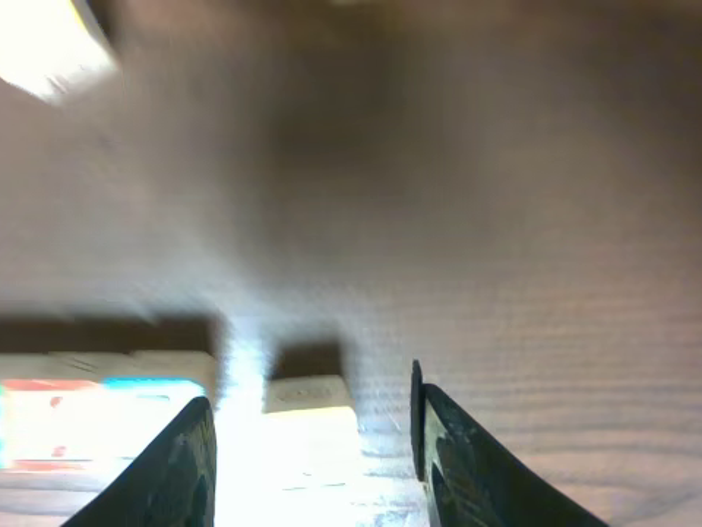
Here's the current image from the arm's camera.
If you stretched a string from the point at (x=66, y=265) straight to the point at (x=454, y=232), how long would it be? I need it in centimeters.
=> roughly 14.0 centimeters
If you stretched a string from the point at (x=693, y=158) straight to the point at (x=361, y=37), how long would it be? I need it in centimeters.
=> roughly 13.2 centimeters
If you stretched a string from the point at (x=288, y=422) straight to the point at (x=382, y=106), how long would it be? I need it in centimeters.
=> roughly 11.2 centimeters
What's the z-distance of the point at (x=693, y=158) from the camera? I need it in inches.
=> Approximately 7.4 inches.
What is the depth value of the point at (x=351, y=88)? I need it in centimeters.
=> That's 16.8 centimeters.
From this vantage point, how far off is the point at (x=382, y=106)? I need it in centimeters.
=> It's 17.0 centimeters away.
